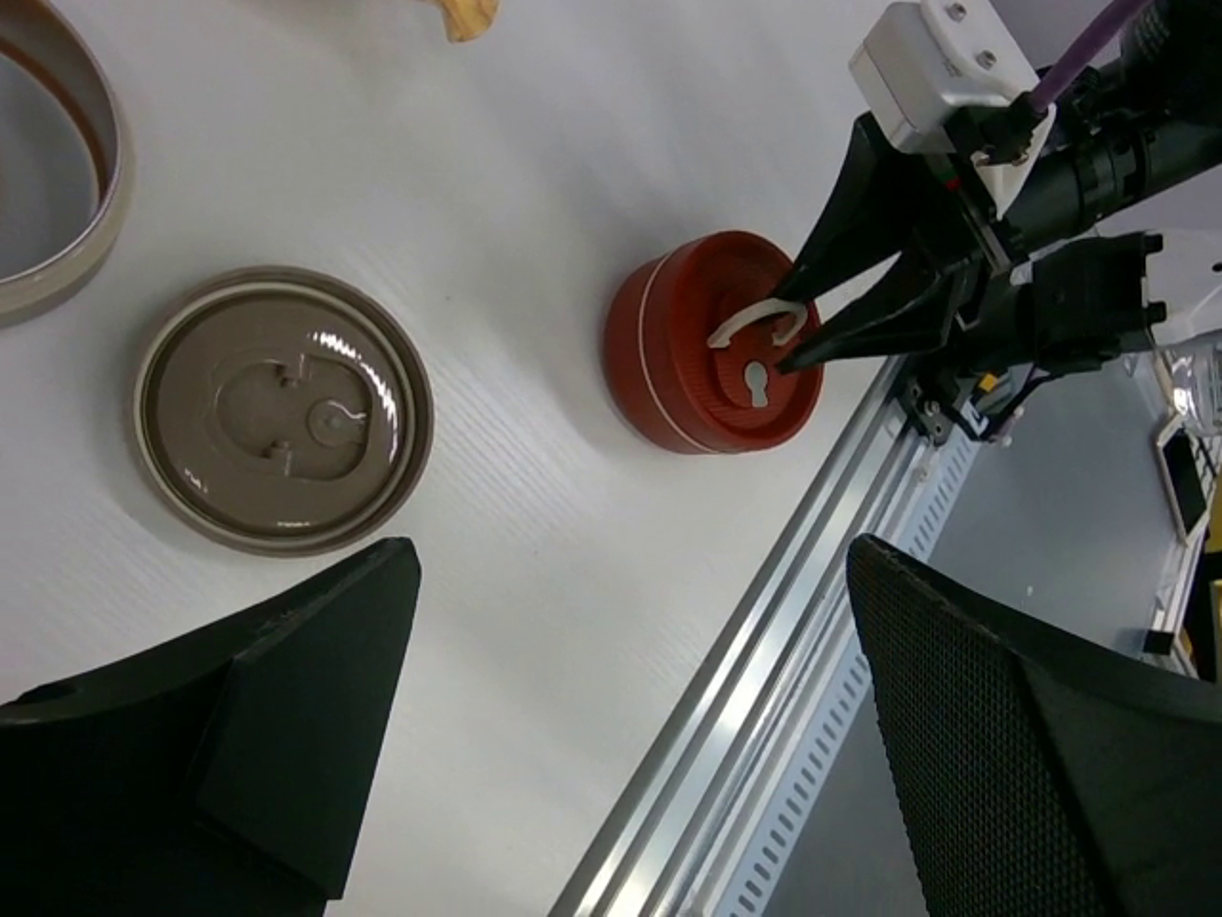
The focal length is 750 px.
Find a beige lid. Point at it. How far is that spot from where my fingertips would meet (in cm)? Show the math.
Where the fingertips would meet: at (625, 556), depth ≈ 14.9 cm
Beige lid: at (287, 405), depth ≈ 30.7 cm
Ahead = object depth − fingertip depth = 30.7 − 14.9 = 15.8 cm
Right of the fingertips ≈ -13.9 cm
Down from the fingertips ≈ -4.1 cm
Distance = √(ahead² + right² + down²) = √(15.8² + (-13.9)² + (-4.1)²) = 21.4 cm
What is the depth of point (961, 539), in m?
0.610
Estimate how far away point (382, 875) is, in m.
0.324
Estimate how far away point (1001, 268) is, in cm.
28.0
